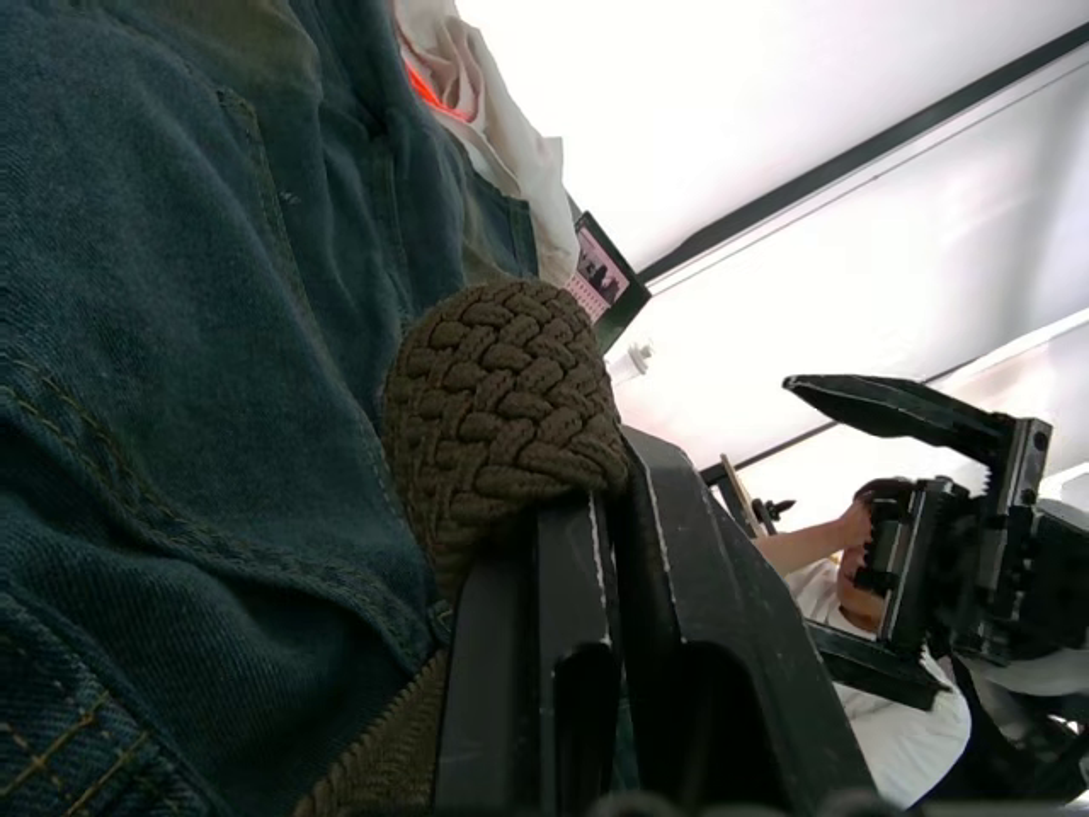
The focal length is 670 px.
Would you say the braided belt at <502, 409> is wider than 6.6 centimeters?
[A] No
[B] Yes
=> A
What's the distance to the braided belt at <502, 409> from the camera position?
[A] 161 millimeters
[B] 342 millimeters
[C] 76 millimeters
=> C
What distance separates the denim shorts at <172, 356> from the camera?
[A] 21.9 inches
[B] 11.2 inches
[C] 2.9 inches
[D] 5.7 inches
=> D
